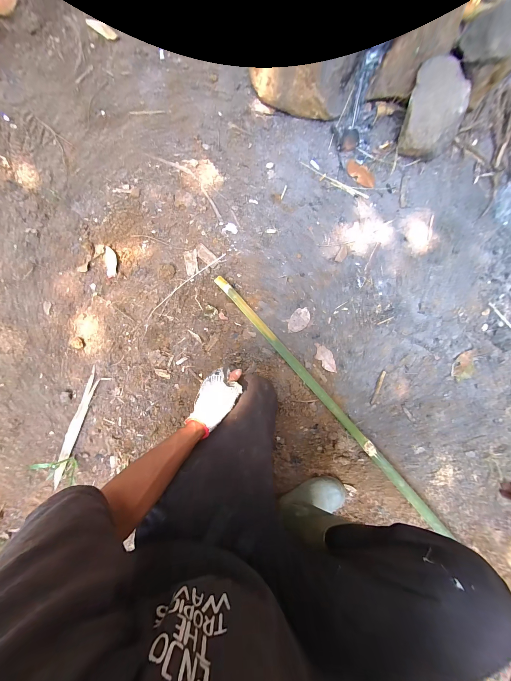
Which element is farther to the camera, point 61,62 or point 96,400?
point 61,62

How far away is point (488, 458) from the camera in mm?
669

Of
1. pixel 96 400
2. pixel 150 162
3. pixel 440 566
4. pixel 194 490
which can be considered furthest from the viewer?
pixel 150 162

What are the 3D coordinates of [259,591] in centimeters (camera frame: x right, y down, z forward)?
(0.5, 27.3, 26.3)

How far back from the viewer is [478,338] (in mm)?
717

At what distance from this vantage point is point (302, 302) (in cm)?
68.3

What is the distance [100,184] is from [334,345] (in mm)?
799

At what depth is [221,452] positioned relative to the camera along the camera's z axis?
1.424ft

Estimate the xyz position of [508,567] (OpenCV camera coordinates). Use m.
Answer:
(0.659, 0.593, 0.631)

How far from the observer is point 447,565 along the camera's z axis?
268mm

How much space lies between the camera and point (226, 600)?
22.8 centimetres

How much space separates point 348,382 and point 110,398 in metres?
0.636

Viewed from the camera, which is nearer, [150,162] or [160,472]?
[160,472]

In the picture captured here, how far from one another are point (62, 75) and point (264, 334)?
975 millimetres

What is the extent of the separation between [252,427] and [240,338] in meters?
0.246

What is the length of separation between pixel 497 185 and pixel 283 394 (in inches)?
37.12

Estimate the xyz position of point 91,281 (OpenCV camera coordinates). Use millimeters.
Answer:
(-457, -164, 674)

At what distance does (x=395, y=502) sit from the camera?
65.8 centimetres

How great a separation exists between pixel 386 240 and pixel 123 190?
2.510ft

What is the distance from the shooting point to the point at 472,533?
2.133 feet

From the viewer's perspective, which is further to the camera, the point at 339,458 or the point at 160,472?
the point at 339,458

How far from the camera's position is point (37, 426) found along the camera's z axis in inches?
24.70

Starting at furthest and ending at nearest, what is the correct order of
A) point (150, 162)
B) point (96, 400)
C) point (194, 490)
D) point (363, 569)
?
point (150, 162), point (96, 400), point (194, 490), point (363, 569)
